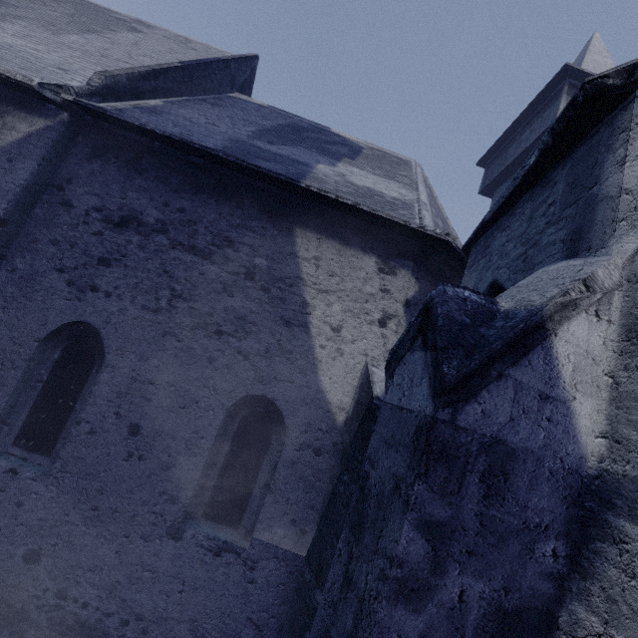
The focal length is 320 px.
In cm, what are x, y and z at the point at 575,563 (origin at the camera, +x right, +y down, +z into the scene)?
(141, 135, 175)

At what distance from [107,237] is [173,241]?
102cm

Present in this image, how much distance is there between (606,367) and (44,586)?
6591mm

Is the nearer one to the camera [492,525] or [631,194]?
[492,525]

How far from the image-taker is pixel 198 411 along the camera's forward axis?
465 centimetres

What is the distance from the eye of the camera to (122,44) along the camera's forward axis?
7.60 m

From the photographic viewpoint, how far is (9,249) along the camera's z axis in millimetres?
4871

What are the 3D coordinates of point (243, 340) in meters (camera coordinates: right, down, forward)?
(-1.15, 0.33, 4.87)

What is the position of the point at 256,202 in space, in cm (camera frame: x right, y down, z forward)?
(-103, -192, 528)

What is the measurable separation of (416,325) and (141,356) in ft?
14.0

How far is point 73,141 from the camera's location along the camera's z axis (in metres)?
5.22

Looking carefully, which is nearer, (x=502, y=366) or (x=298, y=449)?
(x=502, y=366)

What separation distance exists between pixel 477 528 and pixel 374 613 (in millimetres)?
636

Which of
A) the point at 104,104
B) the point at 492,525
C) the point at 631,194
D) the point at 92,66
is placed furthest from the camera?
the point at 92,66

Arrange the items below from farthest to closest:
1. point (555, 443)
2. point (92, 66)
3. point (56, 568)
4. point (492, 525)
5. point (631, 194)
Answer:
point (92, 66) → point (56, 568) → point (631, 194) → point (555, 443) → point (492, 525)

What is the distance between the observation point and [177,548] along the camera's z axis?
14.2 feet

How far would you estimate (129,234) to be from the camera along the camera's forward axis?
504 centimetres

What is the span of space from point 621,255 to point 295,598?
17.0ft

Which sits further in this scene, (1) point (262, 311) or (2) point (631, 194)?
(1) point (262, 311)

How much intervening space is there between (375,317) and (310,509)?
2.96 m

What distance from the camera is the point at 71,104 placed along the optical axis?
16.4ft

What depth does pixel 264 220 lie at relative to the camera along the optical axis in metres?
5.23

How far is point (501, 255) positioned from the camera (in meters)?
3.81
